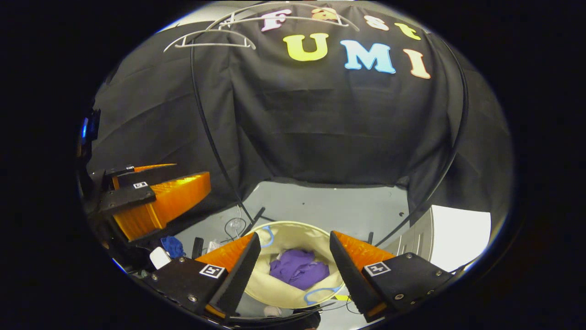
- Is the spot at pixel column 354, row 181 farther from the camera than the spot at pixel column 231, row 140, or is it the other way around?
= spot at pixel column 354, row 181
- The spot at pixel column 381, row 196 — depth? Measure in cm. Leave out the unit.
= 122
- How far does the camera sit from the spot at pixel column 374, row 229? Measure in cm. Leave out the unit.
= 98
